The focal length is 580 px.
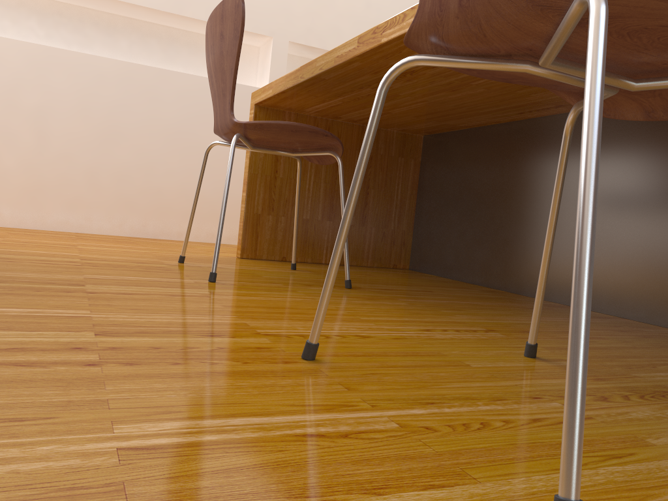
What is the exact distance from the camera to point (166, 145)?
2726 mm

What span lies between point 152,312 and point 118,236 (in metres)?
1.87

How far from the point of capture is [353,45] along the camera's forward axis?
4.46 ft

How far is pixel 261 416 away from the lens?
1.63ft

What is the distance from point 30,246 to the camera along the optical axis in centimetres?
175

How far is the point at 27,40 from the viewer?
2.64m

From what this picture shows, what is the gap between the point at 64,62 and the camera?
252 centimetres

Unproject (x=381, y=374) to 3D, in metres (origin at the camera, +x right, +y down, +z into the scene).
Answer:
(0.06, 0.15, 0.68)

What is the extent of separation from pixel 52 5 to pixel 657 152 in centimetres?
259

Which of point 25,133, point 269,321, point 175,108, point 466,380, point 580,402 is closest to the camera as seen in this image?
point 580,402

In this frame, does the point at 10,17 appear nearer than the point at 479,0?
No

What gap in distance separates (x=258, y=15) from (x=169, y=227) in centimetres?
113

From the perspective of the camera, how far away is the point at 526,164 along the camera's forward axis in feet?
6.01

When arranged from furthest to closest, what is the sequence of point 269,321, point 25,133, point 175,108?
point 175,108 → point 25,133 → point 269,321

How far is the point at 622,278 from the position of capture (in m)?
1.49

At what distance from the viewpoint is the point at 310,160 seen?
177 centimetres

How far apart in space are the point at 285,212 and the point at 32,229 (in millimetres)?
1192

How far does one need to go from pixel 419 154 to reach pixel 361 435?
2.01 metres

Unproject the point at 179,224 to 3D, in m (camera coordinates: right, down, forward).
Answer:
(-0.74, -0.13, 2.78)

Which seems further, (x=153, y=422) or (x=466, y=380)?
(x=466, y=380)

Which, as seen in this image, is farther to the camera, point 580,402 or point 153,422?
point 153,422

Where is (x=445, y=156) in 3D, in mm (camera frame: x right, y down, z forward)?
(429, -361, 2234)

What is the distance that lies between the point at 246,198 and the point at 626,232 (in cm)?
124
